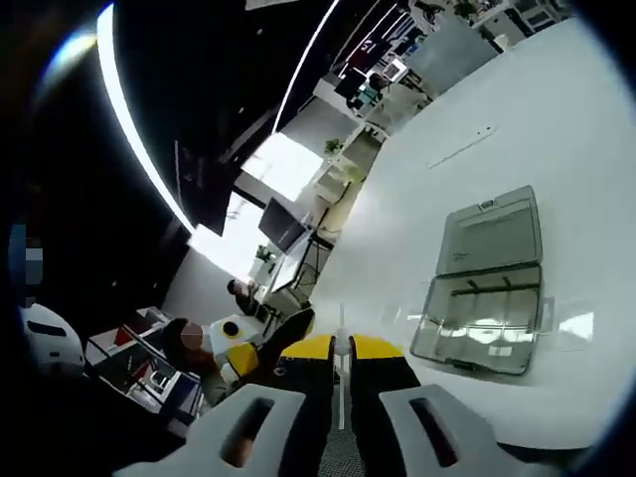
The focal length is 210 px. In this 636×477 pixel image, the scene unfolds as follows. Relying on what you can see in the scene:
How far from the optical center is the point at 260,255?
2.728 meters

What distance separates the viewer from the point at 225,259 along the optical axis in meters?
3.953

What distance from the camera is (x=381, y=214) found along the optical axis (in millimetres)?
685

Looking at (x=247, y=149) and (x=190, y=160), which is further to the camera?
(x=247, y=149)

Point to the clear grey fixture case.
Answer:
[486, 288]

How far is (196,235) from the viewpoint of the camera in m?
3.790

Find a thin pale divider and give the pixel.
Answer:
[341, 322]

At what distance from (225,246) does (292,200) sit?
1926 mm

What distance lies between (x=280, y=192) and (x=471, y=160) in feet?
15.841

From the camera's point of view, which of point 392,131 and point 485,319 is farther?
point 392,131

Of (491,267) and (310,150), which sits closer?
(491,267)

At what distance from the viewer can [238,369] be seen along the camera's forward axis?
0.206 meters

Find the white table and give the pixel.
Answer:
[517,129]

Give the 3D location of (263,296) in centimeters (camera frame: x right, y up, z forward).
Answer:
(-77.6, -58.7, 214.2)

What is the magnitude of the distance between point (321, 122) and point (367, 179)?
533.3cm

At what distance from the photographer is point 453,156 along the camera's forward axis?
1.522 ft

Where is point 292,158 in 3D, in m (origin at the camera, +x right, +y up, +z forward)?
(-1.091, 2.165, 5.014)

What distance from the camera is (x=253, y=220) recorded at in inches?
169.48

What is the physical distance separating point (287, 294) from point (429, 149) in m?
1.924

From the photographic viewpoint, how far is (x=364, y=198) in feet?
3.071
